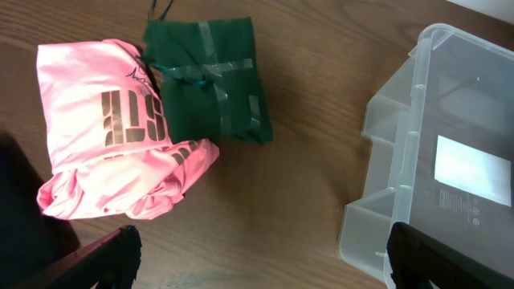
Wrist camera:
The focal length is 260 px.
Question: wrist camera: gripper needs up or down to point at the dark green garment seen at column 173, row 38?
Answer: up

Question: Along the direction of approach, how far does the pink garment seen at column 124, row 172 lie ahead of the tips (millimeters)? Number only.
Answer: 157

Question: Given the gripper's current pointing direction, how far ahead of the fingertips is the container seen at column 438, row 128 (millimeters)? Number only.
Answer: 289

